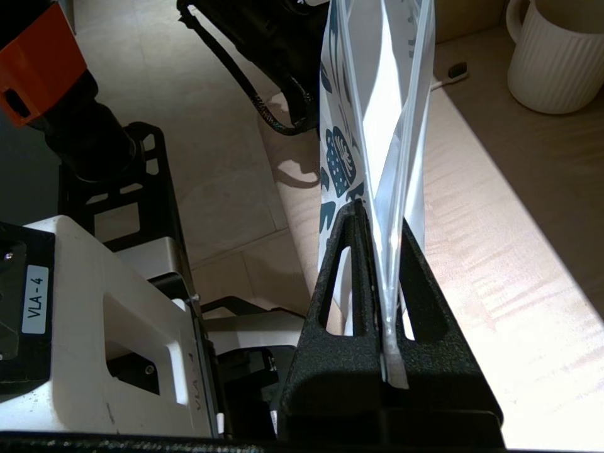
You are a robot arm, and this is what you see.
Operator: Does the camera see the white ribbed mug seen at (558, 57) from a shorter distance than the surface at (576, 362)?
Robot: no
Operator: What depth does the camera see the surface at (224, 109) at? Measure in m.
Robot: 1.591 m
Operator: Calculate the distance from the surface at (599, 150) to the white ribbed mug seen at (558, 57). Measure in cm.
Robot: 10.0 cm
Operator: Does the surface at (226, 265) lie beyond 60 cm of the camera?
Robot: yes
